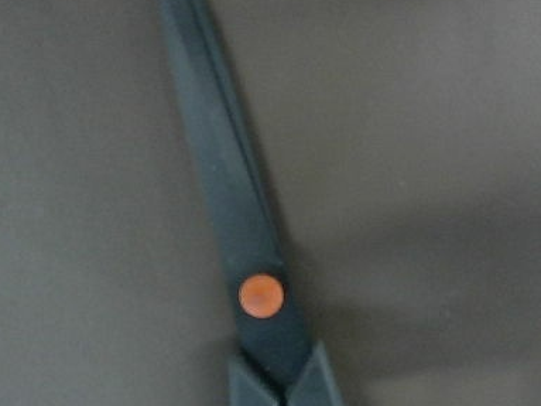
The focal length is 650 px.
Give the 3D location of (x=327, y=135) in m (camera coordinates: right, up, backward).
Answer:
(0.014, 0.016, -0.159)

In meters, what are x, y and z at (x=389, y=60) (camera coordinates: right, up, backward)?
(0.028, 0.033, -0.157)

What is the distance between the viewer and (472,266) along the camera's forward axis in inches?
6.43

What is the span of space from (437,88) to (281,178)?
43 mm

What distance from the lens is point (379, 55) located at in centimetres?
15.6

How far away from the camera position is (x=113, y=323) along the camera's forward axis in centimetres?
16.6

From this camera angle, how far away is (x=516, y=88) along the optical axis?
0.516 ft

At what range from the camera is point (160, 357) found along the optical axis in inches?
6.59

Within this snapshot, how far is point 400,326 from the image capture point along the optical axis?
0.166m

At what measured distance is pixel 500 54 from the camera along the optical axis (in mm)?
156

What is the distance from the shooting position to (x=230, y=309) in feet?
0.542

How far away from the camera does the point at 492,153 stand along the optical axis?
0.524 ft

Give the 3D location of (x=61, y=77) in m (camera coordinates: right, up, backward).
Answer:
(-0.050, 0.030, -0.158)

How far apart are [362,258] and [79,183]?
0.072 meters

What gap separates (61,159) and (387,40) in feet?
0.273

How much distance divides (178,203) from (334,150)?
4.0 centimetres

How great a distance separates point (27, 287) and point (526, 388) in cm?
13.1

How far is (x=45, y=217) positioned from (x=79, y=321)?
0.028 m
